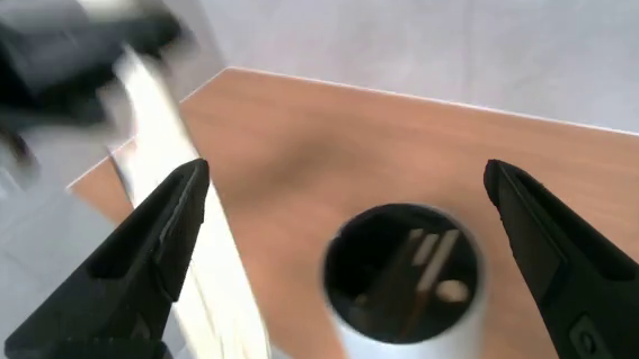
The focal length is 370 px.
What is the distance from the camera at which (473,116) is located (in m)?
0.769

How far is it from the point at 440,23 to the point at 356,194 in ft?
1.162

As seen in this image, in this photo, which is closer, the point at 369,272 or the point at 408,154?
the point at 369,272

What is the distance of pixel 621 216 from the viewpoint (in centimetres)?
52.9

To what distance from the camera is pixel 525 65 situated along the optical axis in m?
0.634

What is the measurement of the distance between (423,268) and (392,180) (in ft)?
1.236

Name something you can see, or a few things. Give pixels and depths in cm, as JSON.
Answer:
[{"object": "holder", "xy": [401, 275], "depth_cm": 33.8}]

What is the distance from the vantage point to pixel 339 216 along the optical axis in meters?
0.666

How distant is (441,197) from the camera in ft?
2.101

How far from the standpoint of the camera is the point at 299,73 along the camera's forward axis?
1035mm

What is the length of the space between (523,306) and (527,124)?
37.7cm

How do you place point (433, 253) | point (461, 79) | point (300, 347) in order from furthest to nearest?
point (461, 79) > point (300, 347) > point (433, 253)

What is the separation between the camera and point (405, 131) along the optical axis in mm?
796

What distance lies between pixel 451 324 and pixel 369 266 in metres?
0.091

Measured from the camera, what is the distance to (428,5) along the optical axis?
663 millimetres

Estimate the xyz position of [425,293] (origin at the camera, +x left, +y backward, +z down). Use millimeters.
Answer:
(-92, -317, 99)

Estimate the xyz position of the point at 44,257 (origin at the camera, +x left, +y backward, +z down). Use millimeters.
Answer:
(710, -945, 201)

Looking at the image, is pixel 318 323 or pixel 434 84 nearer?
pixel 318 323
